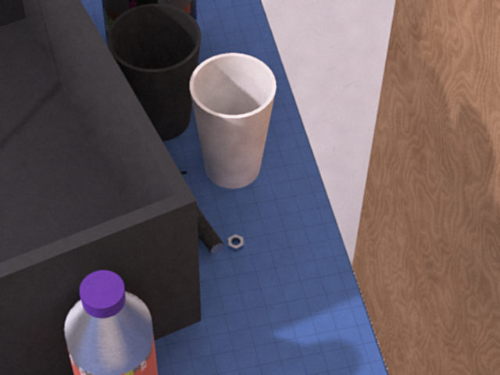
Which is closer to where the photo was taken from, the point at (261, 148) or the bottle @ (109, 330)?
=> bottle @ (109, 330)
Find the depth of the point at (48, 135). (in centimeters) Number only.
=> 104.5
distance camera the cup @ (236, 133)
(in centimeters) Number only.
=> 94.0
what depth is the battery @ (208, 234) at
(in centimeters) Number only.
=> 96.9
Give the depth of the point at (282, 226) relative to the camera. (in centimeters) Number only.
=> 99.2
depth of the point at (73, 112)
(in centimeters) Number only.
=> 106.1
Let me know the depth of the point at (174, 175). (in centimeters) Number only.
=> 81.1
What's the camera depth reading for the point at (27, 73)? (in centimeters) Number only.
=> 109.0
